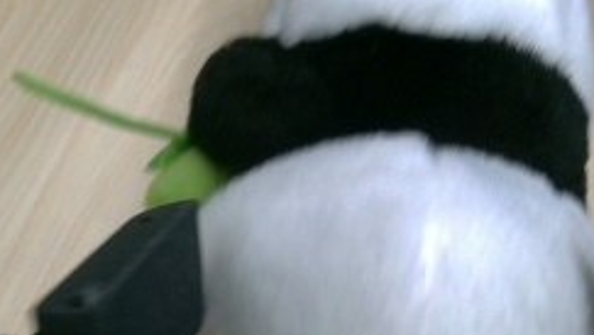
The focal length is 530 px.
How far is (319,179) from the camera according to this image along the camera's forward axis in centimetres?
11.4

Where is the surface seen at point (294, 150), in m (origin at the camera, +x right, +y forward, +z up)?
(0.000, 0.126, 0.004)

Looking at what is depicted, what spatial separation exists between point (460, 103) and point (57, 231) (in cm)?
19.1

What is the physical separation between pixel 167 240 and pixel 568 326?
7.6 cm

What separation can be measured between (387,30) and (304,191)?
45 mm

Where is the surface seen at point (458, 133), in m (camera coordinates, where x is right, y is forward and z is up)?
(0.038, 0.120, 0.008)

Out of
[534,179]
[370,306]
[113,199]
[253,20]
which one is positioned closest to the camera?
[370,306]

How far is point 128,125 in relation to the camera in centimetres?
26.7

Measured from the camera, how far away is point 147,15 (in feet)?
0.993

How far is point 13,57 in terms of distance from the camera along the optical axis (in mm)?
291

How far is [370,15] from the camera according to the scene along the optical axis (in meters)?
0.131

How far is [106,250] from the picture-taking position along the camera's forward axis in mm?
79

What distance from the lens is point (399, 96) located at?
0.124 meters

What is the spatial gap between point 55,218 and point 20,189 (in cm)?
2.3

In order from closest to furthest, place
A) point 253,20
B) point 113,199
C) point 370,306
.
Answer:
point 370,306 < point 113,199 < point 253,20

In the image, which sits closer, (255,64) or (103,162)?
(255,64)

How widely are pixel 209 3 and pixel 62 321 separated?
266mm

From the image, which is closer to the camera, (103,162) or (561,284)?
(561,284)

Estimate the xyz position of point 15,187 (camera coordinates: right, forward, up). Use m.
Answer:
(-0.126, 0.253, -0.009)

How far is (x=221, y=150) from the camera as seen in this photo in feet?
0.436

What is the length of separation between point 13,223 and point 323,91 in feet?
0.589

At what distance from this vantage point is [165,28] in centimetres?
29.8

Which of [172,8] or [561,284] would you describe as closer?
[561,284]
